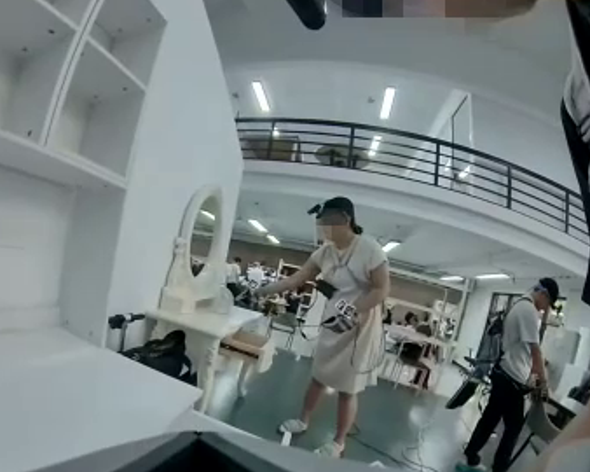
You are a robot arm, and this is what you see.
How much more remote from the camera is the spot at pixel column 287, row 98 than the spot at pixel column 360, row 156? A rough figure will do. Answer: Around 1.3 metres.
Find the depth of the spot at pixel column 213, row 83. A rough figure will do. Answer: Around 1.7 metres.
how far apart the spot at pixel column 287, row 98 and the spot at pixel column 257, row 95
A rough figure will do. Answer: Around 0.6 metres.
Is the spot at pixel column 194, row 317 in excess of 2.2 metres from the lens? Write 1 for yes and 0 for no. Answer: 0
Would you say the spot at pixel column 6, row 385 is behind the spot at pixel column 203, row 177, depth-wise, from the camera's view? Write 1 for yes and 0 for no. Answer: 0
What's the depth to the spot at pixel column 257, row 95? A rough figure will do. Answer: Around 5.5 metres.
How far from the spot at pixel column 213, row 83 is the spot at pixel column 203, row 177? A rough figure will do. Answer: Around 0.6 metres.
